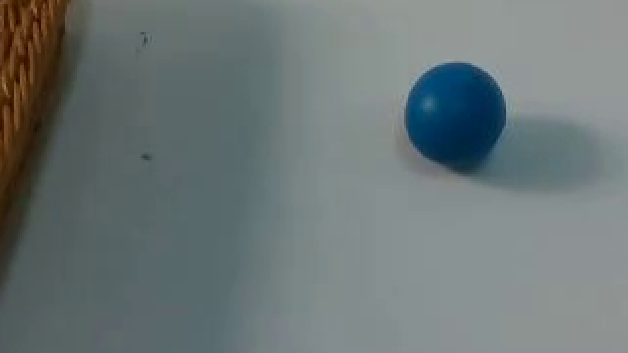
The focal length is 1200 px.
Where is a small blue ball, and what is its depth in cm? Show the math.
Position in the image: (457, 111)
Edge pixels: (431, 161), (478, 68)
Span in the image = sqrt((478 - 431)**2 + (161 - 68)**2) = 104 px
Actual span ~ 4.4 cm
Distance from the camera = focal length * actual span / span in the image = 1200 * 4.4 / 104 = 50.8 cm
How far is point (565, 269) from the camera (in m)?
0.48
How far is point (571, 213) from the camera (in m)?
0.50
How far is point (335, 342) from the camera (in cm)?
46.8
